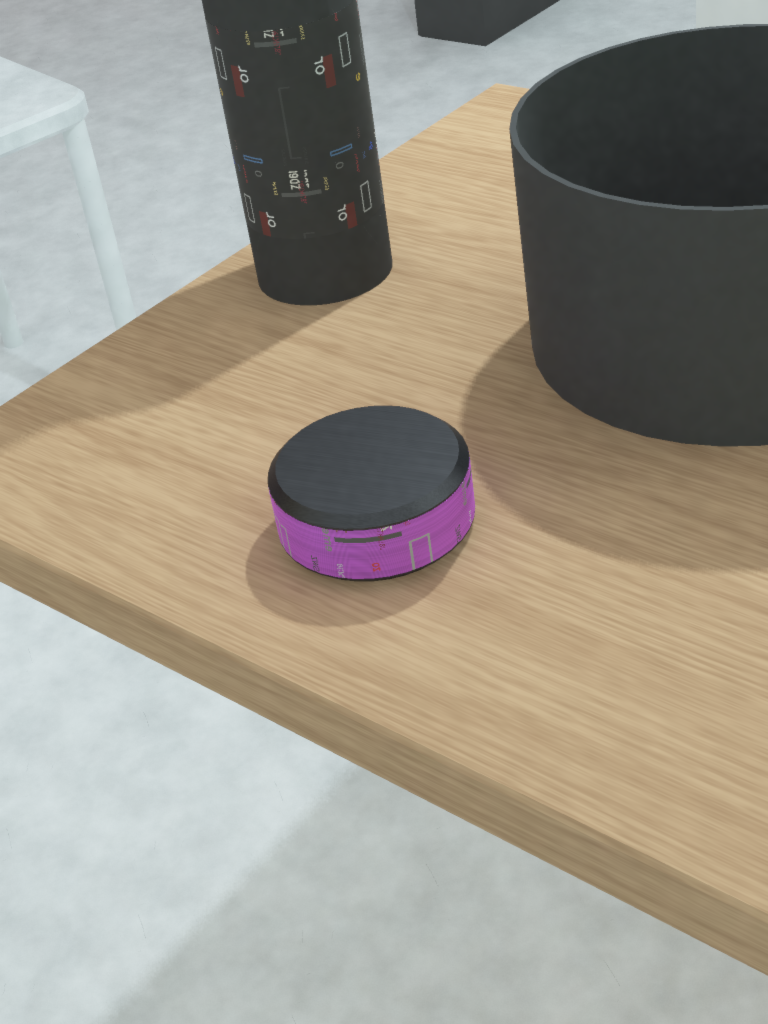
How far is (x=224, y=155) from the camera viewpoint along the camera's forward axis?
8.474 ft

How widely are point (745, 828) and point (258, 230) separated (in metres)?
0.431

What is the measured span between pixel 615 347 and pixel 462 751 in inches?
8.18

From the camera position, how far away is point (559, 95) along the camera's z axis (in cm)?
70.5

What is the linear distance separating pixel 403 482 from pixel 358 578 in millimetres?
43

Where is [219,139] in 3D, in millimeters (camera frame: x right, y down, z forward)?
(-299, -677, 2643)

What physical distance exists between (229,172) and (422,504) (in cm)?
205.1

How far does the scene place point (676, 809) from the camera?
1.584ft

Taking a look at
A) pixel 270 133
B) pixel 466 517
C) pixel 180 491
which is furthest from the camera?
pixel 270 133

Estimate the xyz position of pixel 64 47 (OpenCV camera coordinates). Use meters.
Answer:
(-0.693, -1.007, 3.154)

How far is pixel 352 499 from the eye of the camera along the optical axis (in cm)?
58.2

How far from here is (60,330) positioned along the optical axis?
2.148 meters

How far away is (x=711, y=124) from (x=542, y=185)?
0.175 m

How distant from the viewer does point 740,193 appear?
766mm

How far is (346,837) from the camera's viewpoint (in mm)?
1323

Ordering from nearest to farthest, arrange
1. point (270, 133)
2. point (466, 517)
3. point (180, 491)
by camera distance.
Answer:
1. point (466, 517)
2. point (180, 491)
3. point (270, 133)

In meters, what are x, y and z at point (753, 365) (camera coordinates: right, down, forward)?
(0.155, -0.061, 0.609)

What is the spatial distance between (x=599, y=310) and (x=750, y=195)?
189mm

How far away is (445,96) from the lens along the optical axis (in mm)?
2670

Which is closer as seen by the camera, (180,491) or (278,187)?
(180,491)

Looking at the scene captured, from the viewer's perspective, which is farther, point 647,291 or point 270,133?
point 270,133

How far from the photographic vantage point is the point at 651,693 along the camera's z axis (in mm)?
526
